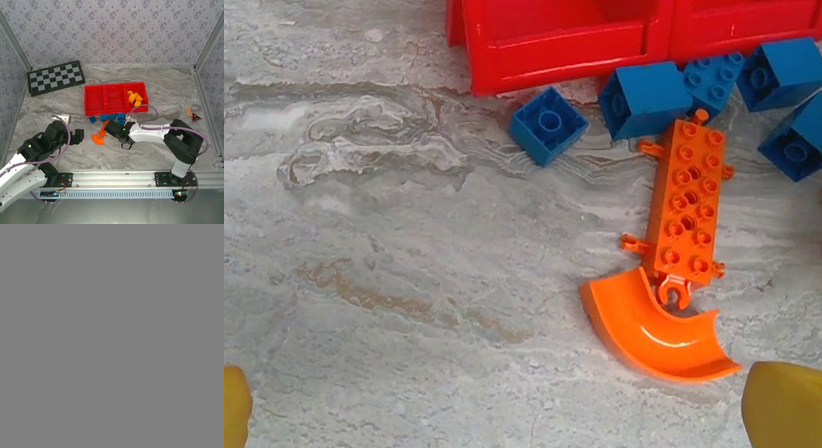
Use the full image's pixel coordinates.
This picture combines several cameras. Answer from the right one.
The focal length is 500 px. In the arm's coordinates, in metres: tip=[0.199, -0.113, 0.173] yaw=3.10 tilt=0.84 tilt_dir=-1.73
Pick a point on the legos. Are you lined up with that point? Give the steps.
Legos: pixel (548, 127)
Where the gripper would land if lowered vertically: (449, 402)
Error right in the picture: about 0.051 m
Error up in the picture: about 0.149 m
Picture right, in the arm's axes = (cos(yaw), sin(yaw)) = (cos(3.10), sin(3.10)) = (-0.999, 0.042)
Picture up, in the arm's axes = (-sin(yaw), cos(yaw)) = (-0.042, -0.999)
Move = error right * picture right + error up * picture up = 0.051 * (-0.999, 0.042) + 0.149 * (-0.042, -0.999) = (-0.057, -0.147) m
Goal = tip + move = (0.199, -0.113) + (-0.057, -0.147) = (0.142, -0.260) m
Length of the move = sqrt((-0.057)^2 + (-0.147)^2) = 0.158 m
Lined up (within 0.02 m)? 0.158 >= 0.02, so no
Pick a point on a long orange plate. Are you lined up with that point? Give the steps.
Long orange plate: pixel (685, 200)
Where the gripper would land if lowered vertically: (449, 402)
Error right in the picture: about 0.125 m
Error up in the picture: about 0.104 m
Picture right, in the arm's axes = (cos(yaw), sin(yaw)) = (cos(3.10), sin(3.10)) = (-0.999, 0.042)
Picture up, in the arm's axes = (-sin(yaw), cos(yaw)) = (-0.042, -0.999)
Move = error right * picture right + error up * picture up = 0.125 * (-0.999, 0.042) + 0.104 * (-0.042, -0.999) = (-0.129, -0.099) m
Goal = tip + move = (0.199, -0.113) + (-0.129, -0.099) = (0.070, -0.212) m
Length of the move = sqrt((-0.129)^2 + (-0.099)^2) = 0.163 m
Lined up (within 0.02 m)? 0.163 >= 0.02, so no
